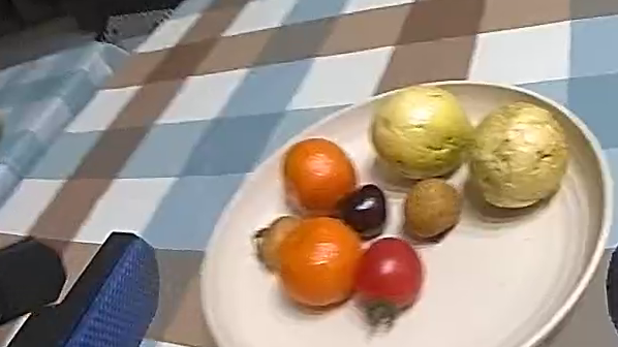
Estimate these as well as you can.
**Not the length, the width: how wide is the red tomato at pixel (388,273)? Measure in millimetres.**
28

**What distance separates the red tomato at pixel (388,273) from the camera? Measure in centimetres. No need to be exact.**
26

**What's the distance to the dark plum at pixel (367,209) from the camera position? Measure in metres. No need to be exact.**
0.31

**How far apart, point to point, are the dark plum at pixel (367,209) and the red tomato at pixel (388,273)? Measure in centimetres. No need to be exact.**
5

